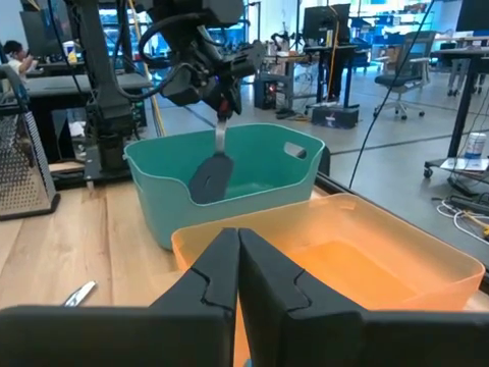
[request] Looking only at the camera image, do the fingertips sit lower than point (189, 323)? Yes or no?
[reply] No
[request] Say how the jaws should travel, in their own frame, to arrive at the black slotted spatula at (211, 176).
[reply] 0.009m left, then 0.108m down, then 0.379m forward
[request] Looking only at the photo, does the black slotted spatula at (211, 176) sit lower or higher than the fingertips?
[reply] Higher
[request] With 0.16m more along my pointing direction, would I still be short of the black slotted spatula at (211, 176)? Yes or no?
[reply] Yes
